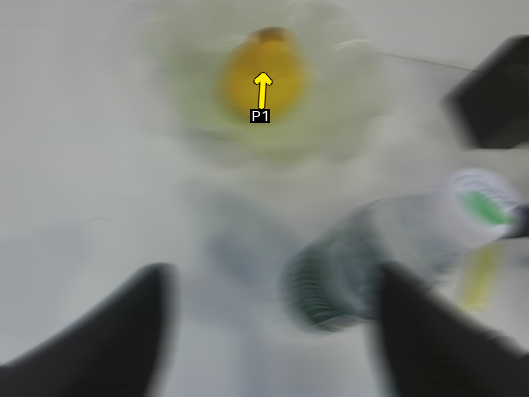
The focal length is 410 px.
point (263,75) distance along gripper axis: 23.8 centimeters
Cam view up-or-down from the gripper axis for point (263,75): up
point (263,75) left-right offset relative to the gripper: left 0.5 centimeters
